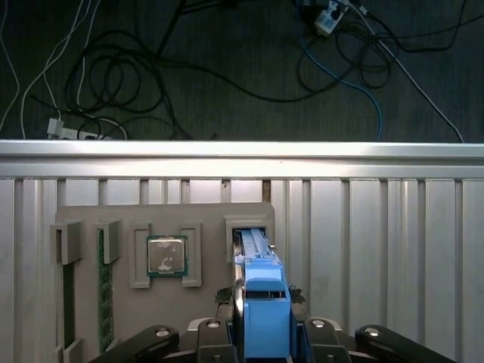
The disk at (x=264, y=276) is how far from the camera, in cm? 13.5 centimeters
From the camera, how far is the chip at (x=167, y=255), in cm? 27.0 centimeters
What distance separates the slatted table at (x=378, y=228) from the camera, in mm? 301 millimeters
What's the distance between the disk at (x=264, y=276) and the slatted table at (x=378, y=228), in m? 0.209 meters
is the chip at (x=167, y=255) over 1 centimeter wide yes
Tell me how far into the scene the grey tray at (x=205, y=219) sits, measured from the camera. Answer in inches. 11.2 inches
